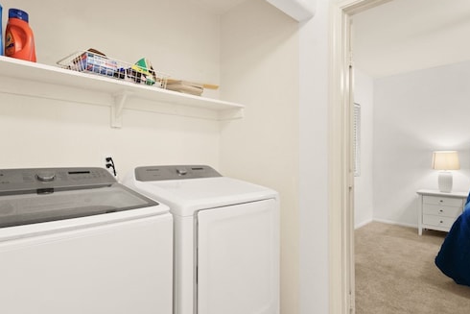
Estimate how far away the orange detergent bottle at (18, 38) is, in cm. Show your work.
Opposite edges: (20, 9), (19, 59)
True size ≈ 23.4 cm
Apparent size = √((20 - 19)² + (59 - 9)²) = 50 px
Focal length ≈ 280 px
Distance = focal length · true size / apparent size = 280 · 23.4 / 50 = 131.0 cm
